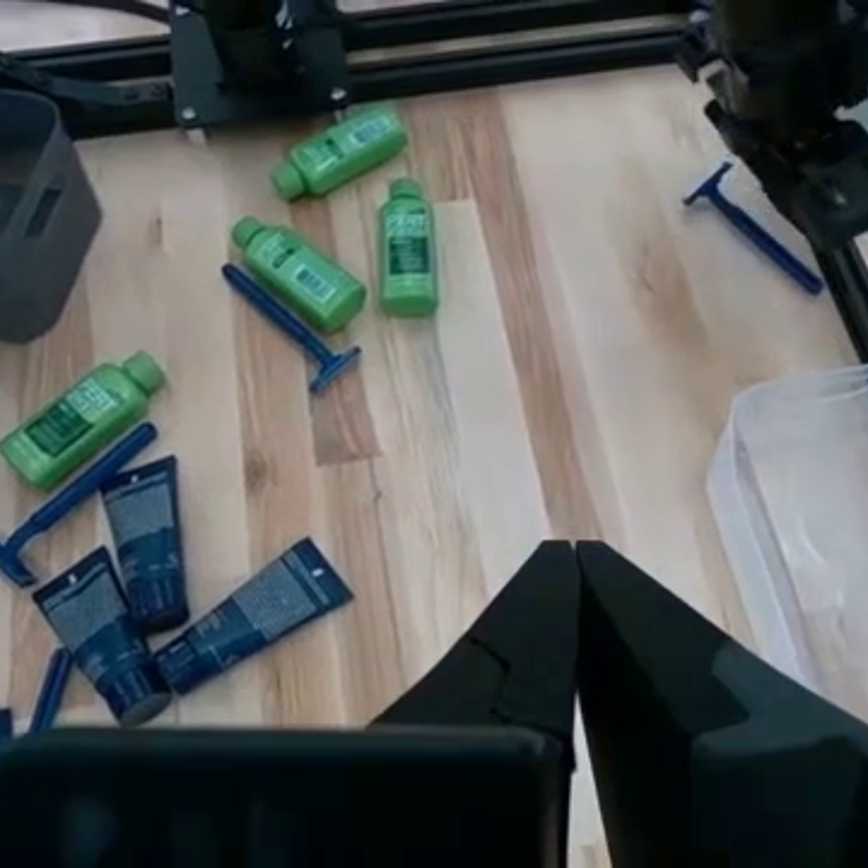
The distance from the camera to the green bottle seen at <68, 432> is 45.6 centimetres.
Lengthwise, the green bottle seen at <68, 432> comes in at around 9.8 centimetres.
The estimated width of the green bottle seen at <68, 432> is 3.9 centimetres.
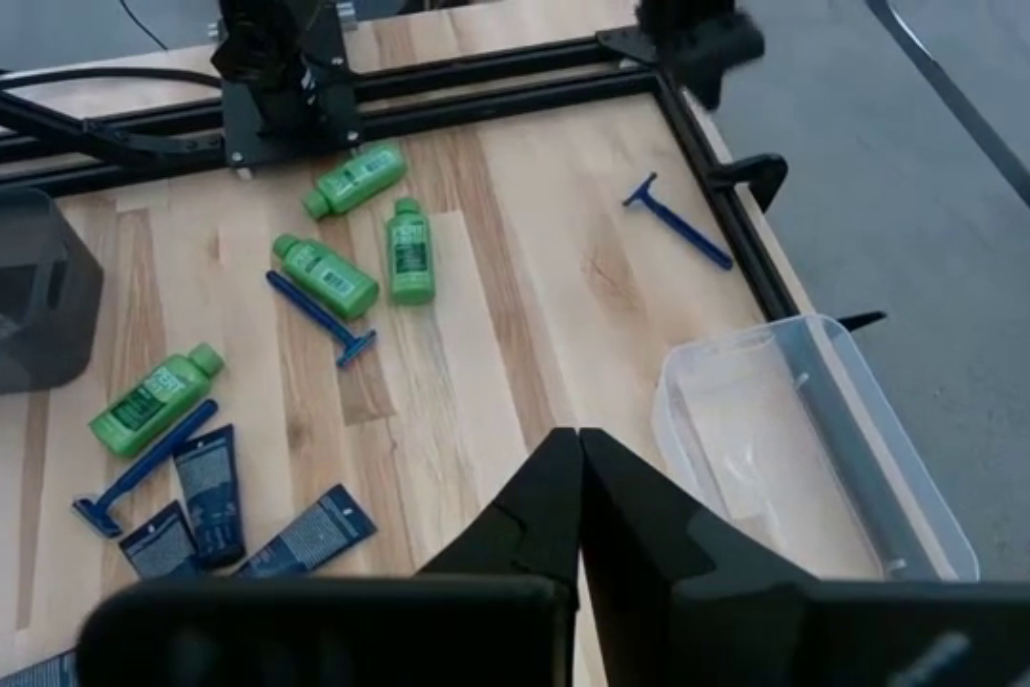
The distance from the camera to the green bottle seen at <172, 388> is 46.5 centimetres.
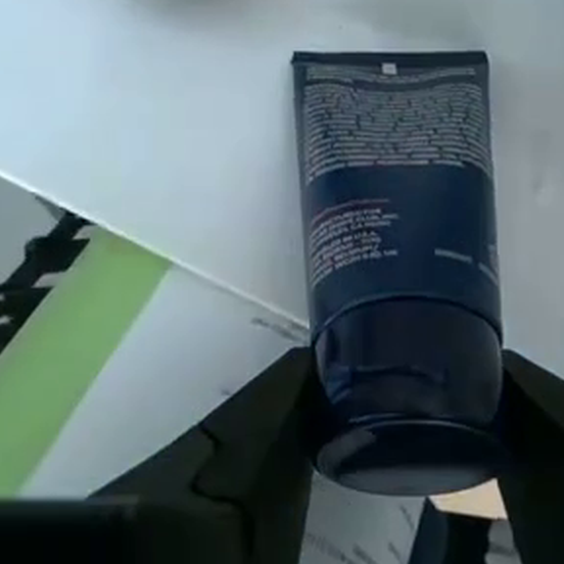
The distance from the camera to the dark navy tube seen at <394, 157> is 10.3 centimetres.
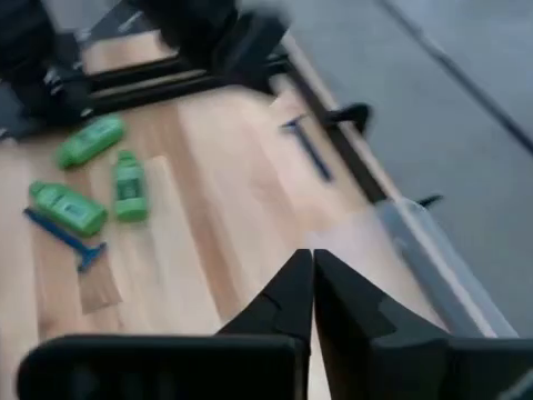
The distance from the camera to the green bottle seen at <61, 203> is 42.3 centimetres.
